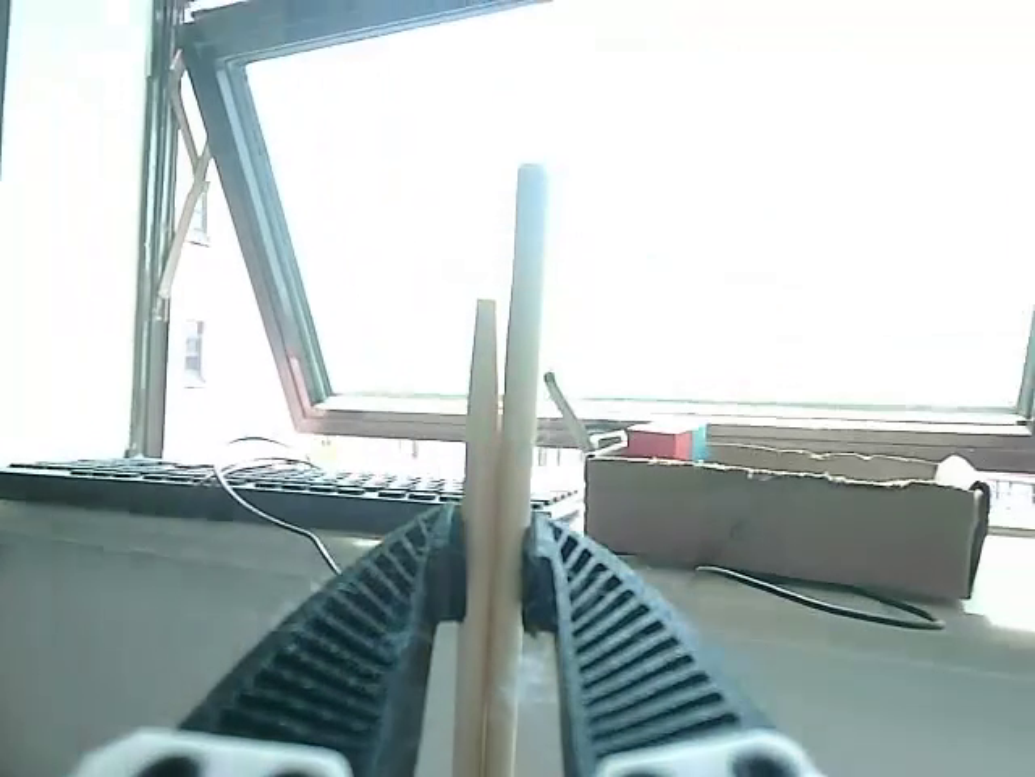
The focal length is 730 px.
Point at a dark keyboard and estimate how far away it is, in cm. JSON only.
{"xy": [358, 502], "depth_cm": 42.4}
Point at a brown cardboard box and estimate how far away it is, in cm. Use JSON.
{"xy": [890, 525], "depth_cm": 31.2}
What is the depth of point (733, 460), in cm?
44.5
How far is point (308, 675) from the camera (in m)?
0.086
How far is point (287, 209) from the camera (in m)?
0.813
